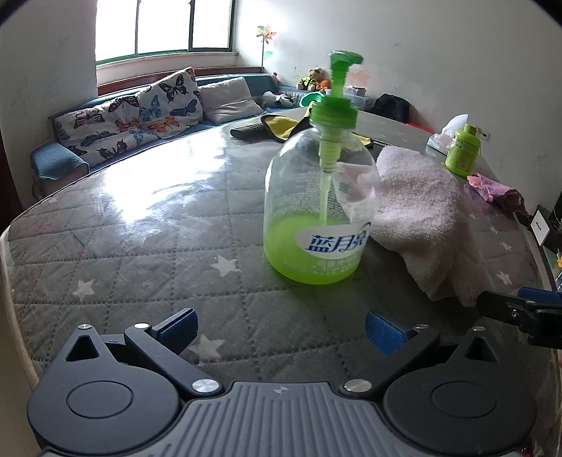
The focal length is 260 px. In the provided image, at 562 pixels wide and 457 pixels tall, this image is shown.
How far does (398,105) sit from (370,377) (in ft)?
8.441

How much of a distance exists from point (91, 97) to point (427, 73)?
279.6cm

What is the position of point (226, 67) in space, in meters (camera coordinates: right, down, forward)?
(-0.631, -2.025, 2.387)

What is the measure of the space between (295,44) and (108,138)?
2264mm

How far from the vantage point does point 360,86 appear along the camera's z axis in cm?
221.5

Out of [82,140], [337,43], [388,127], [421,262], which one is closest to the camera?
[421,262]

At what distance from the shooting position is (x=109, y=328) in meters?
0.152

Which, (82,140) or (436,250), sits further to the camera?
(82,140)

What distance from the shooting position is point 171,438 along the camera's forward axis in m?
0.039

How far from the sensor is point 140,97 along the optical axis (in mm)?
1371

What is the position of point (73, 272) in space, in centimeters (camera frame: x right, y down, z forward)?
(-19.4, 2.3, 18.6)

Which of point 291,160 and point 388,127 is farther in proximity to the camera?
point 388,127

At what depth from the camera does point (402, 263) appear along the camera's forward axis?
0.231 metres

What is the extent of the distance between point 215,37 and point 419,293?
11.840 ft

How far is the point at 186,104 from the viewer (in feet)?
5.471

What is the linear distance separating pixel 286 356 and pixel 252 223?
146mm

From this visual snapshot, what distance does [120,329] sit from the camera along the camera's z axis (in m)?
0.153

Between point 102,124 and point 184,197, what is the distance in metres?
1.498

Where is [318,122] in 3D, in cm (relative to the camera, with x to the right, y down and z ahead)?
(2.2, -7.8, 14.9)

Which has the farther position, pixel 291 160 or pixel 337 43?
pixel 337 43

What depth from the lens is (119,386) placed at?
0.052m

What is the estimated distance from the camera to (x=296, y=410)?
52 millimetres

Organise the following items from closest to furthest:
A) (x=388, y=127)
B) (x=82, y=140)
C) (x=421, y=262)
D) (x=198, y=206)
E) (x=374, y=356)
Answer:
1. (x=374, y=356)
2. (x=421, y=262)
3. (x=198, y=206)
4. (x=388, y=127)
5. (x=82, y=140)
